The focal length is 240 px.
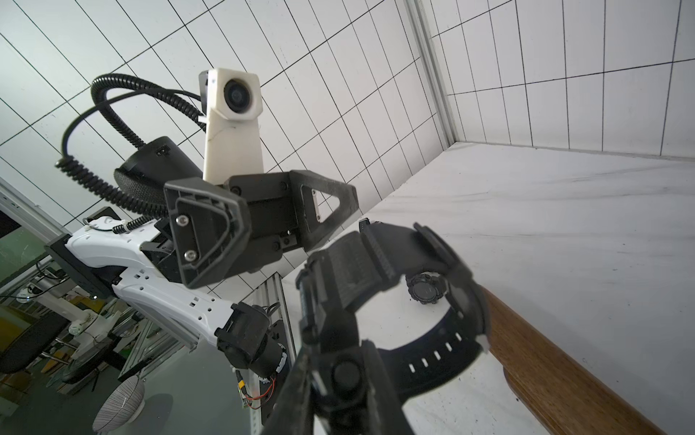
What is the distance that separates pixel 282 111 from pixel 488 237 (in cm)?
56.5

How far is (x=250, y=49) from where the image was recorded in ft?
1.95

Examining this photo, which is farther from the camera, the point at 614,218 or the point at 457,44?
the point at 457,44

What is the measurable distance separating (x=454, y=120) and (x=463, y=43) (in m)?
0.21

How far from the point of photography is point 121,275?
1.342 feet

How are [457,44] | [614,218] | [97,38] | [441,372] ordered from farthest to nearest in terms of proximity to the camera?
[457,44] > [97,38] > [614,218] > [441,372]

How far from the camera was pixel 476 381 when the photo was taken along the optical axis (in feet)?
1.04

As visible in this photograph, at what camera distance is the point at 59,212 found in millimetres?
571

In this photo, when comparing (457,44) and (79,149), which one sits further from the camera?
(457,44)

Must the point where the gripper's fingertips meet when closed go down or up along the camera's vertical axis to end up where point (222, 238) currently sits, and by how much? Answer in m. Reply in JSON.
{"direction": "up", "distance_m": 0.039}

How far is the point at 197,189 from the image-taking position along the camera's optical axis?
0.14m

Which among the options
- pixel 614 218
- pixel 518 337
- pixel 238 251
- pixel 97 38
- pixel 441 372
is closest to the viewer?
pixel 441 372

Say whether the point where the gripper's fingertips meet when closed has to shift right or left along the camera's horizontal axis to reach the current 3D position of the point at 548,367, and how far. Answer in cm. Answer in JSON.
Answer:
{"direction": "right", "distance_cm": 19.6}

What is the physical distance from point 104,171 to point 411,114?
33.10 inches

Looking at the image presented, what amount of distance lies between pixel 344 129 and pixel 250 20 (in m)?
0.33

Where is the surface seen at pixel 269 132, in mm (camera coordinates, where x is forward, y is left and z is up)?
(662, 186, 214)

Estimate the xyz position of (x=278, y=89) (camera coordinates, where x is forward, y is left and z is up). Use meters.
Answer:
(0.637, 0.155, 0.312)

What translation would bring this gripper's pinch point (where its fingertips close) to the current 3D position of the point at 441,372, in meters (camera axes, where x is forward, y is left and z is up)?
(0.016, -0.047, -0.015)

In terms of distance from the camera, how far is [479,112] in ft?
2.29

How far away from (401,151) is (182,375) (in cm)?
87.2

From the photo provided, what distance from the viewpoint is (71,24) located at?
486 mm

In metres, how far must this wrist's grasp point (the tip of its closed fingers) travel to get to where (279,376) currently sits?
0.45

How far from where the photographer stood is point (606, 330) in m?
0.29

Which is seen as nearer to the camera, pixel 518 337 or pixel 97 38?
pixel 518 337

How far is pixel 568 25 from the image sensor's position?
1.441 feet

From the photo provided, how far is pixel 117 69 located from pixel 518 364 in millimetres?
842

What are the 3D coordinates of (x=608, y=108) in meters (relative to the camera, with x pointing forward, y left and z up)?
(0.451, -0.504, 0.189)
